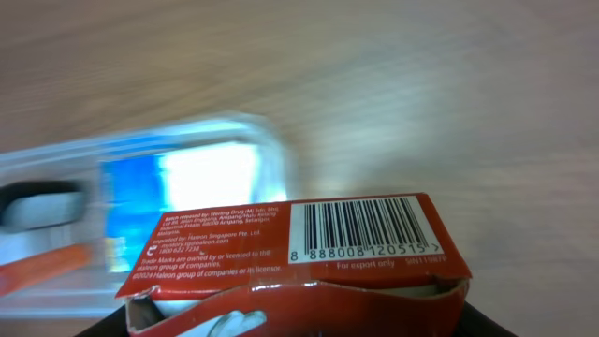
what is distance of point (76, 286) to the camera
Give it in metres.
0.358 metres

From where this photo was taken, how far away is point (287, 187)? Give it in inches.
11.6 inches

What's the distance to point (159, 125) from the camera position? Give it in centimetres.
33.2 centimetres

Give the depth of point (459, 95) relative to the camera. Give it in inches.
10.2 inches

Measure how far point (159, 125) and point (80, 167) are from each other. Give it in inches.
4.7 inches

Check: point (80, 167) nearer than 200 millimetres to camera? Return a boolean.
false

